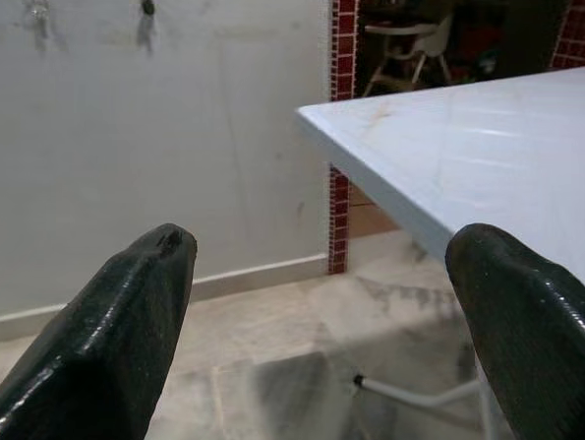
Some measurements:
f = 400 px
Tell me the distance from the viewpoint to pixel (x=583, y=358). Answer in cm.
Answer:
I'd estimate 6.0 centimeters.
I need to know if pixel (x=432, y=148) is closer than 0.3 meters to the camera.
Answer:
No.
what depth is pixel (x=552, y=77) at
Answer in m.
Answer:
Estimated at 0.902 meters.
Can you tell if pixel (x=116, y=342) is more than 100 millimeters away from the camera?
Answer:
No.
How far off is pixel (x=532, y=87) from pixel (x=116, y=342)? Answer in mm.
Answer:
I get 999 millimeters.
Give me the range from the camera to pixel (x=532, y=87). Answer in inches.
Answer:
33.5 inches from the camera.
